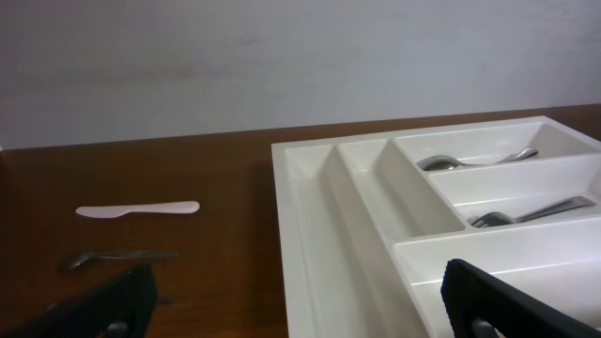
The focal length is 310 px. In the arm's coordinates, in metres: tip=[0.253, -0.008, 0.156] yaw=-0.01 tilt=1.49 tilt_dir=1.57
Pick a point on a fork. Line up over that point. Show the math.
Fork: pixel (495, 219)
Spot straight below the gripper: below the image
Gap right in the image ≈ 0.211 m
Gap up in the image ≈ 0.201 m
Image right, in the arm's axes = (cos(yaw), sin(yaw)) = (cos(-0.01), sin(-0.01)) = (1.000, -0.010)
Image up, in the arm's axes = (-sin(yaw), cos(yaw)) = (0.010, 1.000)
Move = gap right × image right + gap up × image up = 0.211 × (1.000, -0.010) + 0.201 × (0.010, 1.000) = (0.213, 0.199) m
Goal = tip + move = (0.253, -0.008) + (0.213, 0.199) = (0.466, 0.191) m
Length of the move = √(0.213² + 0.199²) = 0.291 m
Already lined up (within 0.02 m)? 0.291 ≥ 0.02, so no
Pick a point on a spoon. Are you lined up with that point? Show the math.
Spoon: pixel (439, 162)
Spot straight below the gripper: below the image
Gap right in the image ≈ 0.195 m
Gap up in the image ≈ 0.326 m
Image right, in the arm's axes = (cos(yaw), sin(yaw)) = (cos(-0.01), sin(-0.01)) = (1.000, -0.010)
Image up, in the arm's axes = (-sin(yaw), cos(yaw)) = (0.010, 1.000)
Move = gap right × image right + gap up × image up = 0.195 × (1.000, -0.010) + 0.326 × (0.010, 1.000) = (0.198, 0.324) m
Goal = tip + move = (0.253, -0.008) + (0.198, 0.324) = (0.451, 0.316) m
Length of the move = √(0.198² + 0.324²) = 0.380 m
Lined up (within 0.02 m)? 0.380 ≥ 0.02, so no
